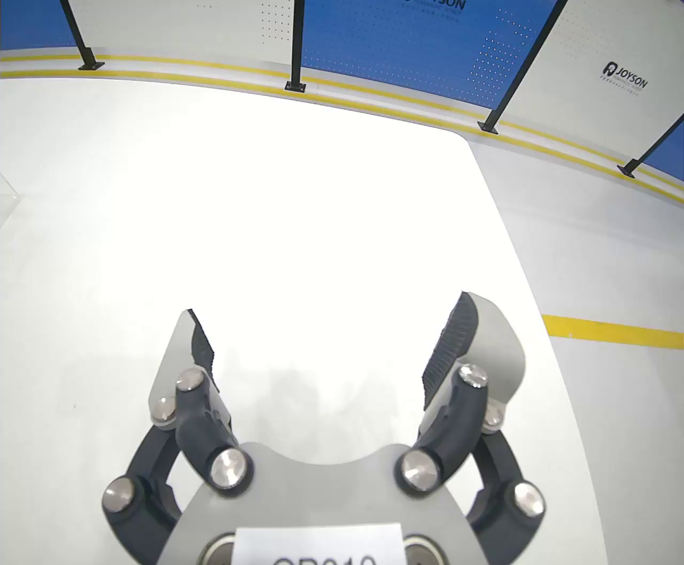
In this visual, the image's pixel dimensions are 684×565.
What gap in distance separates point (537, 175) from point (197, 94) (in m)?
2.283

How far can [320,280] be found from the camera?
0.752 ft

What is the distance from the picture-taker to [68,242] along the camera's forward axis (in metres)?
0.214

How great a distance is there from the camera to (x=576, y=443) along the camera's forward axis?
0.187m

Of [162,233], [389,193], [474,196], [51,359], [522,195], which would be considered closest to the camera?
[51,359]

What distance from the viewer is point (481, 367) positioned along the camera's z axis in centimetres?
7.7

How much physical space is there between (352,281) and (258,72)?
220.4 centimetres

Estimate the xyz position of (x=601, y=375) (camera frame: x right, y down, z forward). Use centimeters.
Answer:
(120.0, 37.0, 106.6)

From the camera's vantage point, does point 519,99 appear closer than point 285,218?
No

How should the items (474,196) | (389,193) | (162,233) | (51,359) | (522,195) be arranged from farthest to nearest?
(522,195), (474,196), (389,193), (162,233), (51,359)

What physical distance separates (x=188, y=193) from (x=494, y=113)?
2419 millimetres

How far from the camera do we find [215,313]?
0.658 feet

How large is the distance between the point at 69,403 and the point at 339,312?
0.190 meters

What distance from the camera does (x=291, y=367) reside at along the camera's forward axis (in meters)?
0.187

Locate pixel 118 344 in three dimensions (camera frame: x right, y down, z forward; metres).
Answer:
(-0.153, 0.038, 0.179)

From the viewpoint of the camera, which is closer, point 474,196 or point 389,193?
point 389,193

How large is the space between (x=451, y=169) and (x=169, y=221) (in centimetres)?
37.3

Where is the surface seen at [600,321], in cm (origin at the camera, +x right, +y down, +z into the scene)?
(134.0, 14.9, 119.8)

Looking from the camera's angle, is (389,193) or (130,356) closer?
(130,356)

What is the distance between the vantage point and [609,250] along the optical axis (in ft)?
4.923

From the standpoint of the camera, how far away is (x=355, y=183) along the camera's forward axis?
0.309 m

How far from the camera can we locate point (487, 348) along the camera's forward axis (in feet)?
0.264

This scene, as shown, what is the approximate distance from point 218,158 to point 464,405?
1.128 feet
